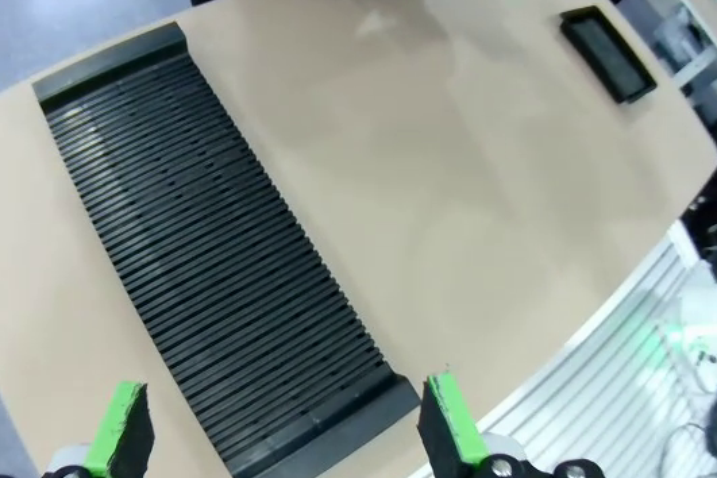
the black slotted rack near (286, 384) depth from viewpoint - 43cm
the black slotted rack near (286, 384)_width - 17cm
